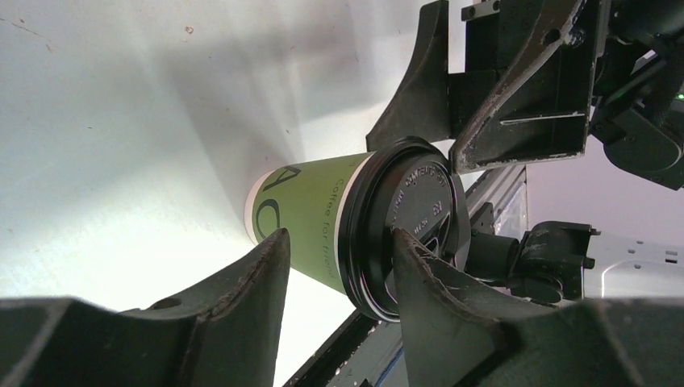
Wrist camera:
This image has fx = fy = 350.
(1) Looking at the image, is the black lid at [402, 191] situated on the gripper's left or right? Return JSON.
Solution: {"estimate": "right"}
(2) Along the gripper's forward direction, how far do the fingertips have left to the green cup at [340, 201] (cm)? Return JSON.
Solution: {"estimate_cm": 1.1}
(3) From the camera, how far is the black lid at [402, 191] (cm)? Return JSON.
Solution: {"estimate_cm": 14.5}
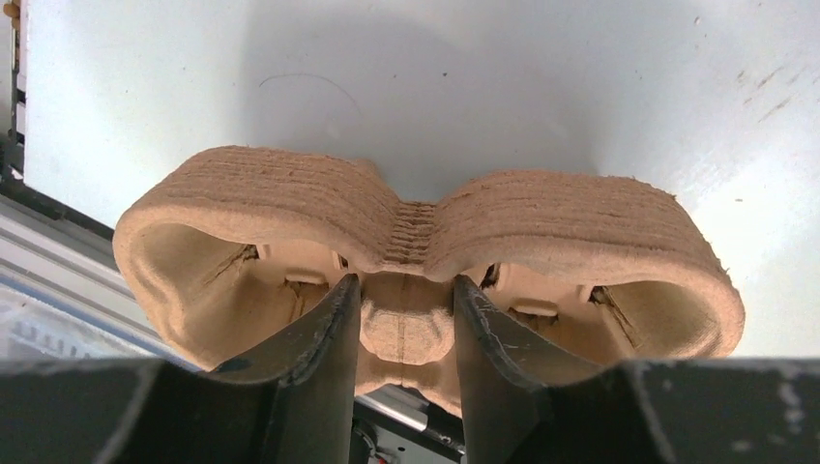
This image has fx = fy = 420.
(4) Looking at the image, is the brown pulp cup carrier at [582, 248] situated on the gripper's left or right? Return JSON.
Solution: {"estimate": "right"}
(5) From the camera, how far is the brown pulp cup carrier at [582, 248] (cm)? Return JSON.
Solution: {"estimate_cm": 11.5}
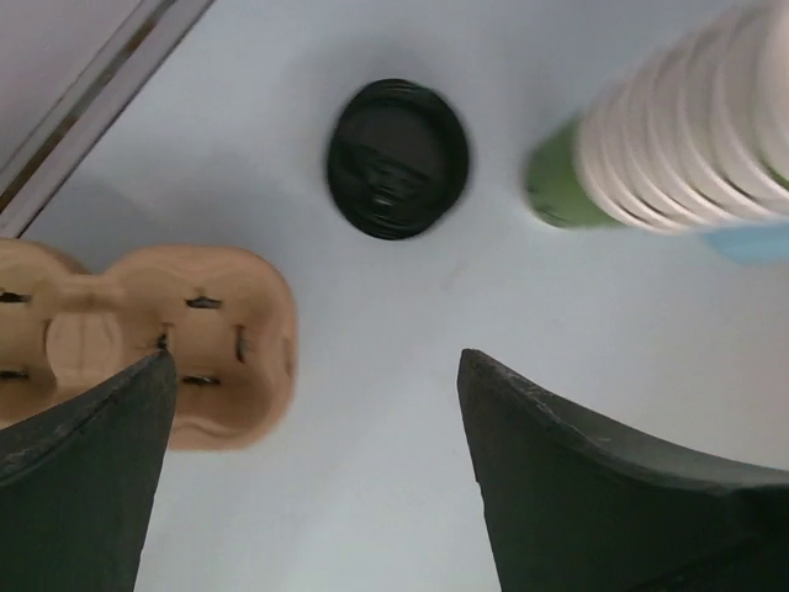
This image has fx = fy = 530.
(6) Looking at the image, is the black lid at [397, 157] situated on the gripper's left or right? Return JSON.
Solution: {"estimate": "right"}
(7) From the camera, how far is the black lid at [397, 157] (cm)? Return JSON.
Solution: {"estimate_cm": 33.1}
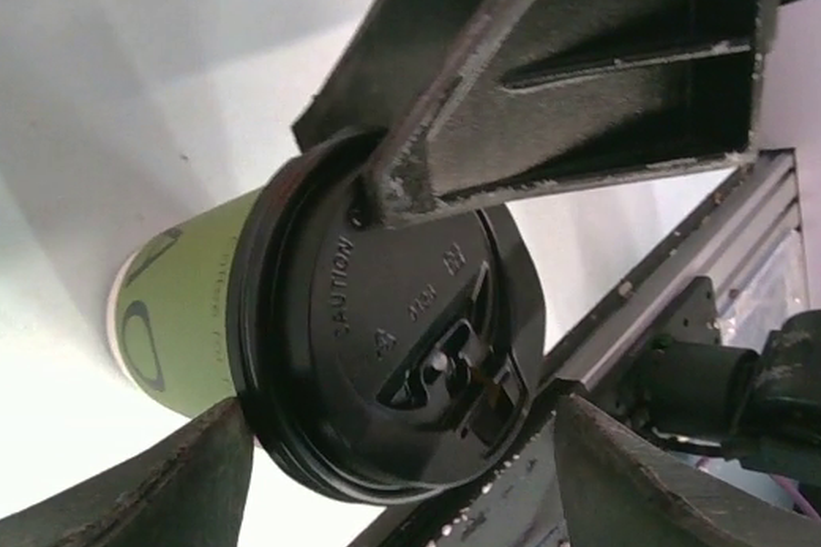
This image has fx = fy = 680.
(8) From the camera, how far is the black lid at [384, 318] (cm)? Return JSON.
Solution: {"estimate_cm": 14.3}
